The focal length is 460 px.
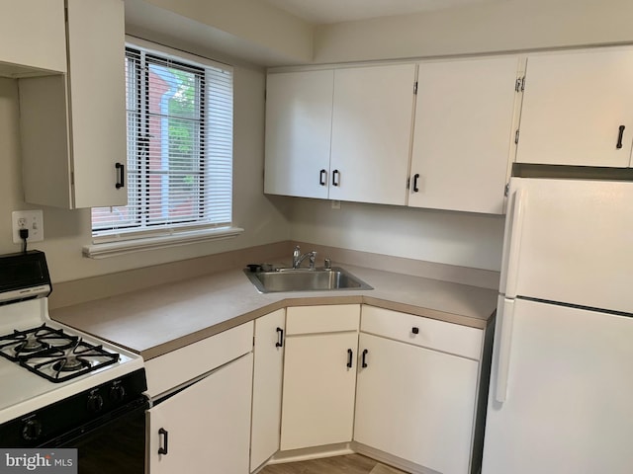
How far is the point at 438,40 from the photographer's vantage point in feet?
7.58

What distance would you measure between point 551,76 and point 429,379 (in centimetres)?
151

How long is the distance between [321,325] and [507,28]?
1675 mm

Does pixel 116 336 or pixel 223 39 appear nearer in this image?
pixel 116 336

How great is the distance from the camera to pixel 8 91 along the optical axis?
167 centimetres

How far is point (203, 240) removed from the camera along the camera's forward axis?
2.54 meters

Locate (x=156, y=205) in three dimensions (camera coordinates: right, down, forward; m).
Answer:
(-0.82, -0.16, 2.32)

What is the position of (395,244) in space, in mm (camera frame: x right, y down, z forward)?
(493, 46, 2852)

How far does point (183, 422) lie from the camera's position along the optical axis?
1.71 metres

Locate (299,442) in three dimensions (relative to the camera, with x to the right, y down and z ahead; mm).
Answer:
(-89, 1062, 2344)

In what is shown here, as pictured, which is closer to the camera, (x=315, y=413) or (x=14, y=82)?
(x=14, y=82)

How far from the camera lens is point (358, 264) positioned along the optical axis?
2992 millimetres

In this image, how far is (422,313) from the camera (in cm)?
216

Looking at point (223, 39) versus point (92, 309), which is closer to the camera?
point (92, 309)

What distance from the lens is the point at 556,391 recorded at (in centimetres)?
187

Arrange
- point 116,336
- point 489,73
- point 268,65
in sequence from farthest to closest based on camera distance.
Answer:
point 268,65, point 489,73, point 116,336

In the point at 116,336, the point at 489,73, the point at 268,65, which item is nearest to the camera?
the point at 116,336

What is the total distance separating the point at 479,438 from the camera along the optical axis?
7.18ft

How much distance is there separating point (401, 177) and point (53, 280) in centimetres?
174

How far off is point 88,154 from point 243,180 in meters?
1.25

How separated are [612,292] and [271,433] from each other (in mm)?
1632

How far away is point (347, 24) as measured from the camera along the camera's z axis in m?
2.55

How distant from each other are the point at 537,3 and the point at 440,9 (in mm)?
445
